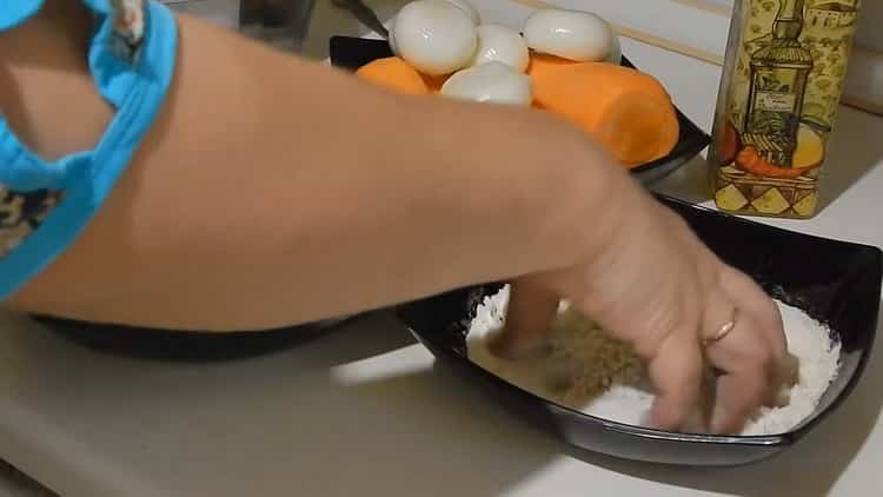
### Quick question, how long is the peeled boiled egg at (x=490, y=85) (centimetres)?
about 5.1 cm

